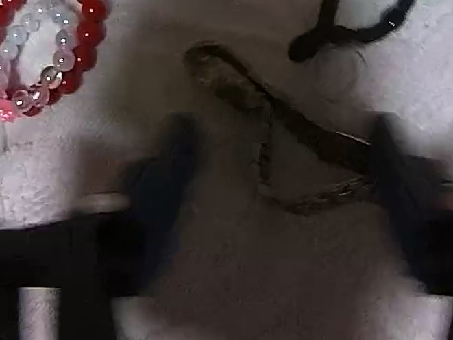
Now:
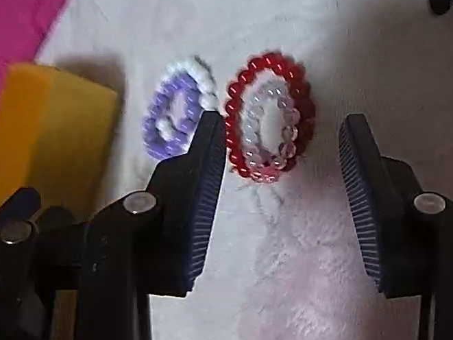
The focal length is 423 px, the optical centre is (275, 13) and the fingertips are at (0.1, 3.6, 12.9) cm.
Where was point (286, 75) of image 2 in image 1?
[86, 7]
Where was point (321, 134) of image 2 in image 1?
[81, 101]
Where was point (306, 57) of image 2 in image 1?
out of view
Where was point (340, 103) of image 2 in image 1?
[126, 81]
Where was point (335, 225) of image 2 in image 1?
[50, 212]
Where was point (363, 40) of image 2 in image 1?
[193, 26]
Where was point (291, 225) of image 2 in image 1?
[4, 180]
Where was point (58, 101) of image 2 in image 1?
out of view
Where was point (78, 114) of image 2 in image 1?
out of view
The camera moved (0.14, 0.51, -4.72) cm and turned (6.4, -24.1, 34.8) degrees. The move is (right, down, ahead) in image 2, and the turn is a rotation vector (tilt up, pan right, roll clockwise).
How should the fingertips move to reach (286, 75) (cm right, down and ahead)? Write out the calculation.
Same point in image 1: (86, 7)
Lens distortion: too large to triangulate
Depth by eye ≈ 21.1 cm
Right of the camera = (x - centre x) * depth / focal length = (286 - 275) * 21.1 / 423 = 0.5 cm
Down from the camera = (y - centre y) * depth / focal length = (75 - 13) * 21.1 / 423 = 3.1 cm
From the fingertips = (right, down, depth) - fingertips = (0.5, 3.1, 21.1) - (0.1, 3.6, 12.9) = (0.4, -0.5, 8.2) cm
Between the fingers? no
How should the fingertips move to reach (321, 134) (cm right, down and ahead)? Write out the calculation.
Same point in image 1: (81, 101)
Lens distortion: too large to triangulate
Depth by eye ≈ 18.8 cm
Right of the camera ≈ 2.1 cm
Down from the camera ≈ 5.6 cm
From the fingertips = (right, down, depth) - fingertips = (2.1, 5.6, 18.8) - (0.1, 3.6, 12.9) = (2.0, 2.0, 5.9) cm
Between the fingers? no
